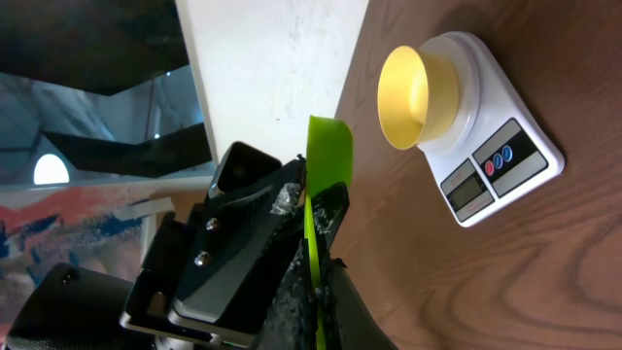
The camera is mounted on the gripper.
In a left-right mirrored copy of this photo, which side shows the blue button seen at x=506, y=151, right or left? left
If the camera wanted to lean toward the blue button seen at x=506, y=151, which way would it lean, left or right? right
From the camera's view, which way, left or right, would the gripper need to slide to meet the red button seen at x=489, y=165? right
